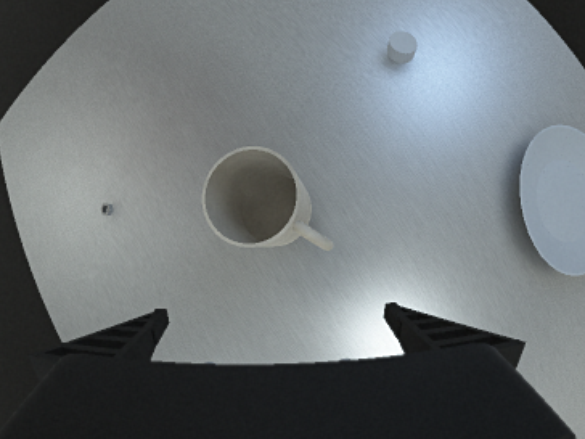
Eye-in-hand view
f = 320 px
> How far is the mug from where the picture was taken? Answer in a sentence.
The distance between the camera and the mug comes out to 35.9 cm.
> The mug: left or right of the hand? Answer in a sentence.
Relative to my fingers, the mug is on my left.
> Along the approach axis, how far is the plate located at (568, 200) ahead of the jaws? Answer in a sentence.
The plate lies ahead of the gripper tips, along the gripper axis, by 15.8 cm.
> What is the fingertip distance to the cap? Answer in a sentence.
The cap sits 34.5 cm from the gripper's fingertips.
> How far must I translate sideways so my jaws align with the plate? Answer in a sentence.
The side offset from the fingertips to the plate works out to 37.2 cm right.
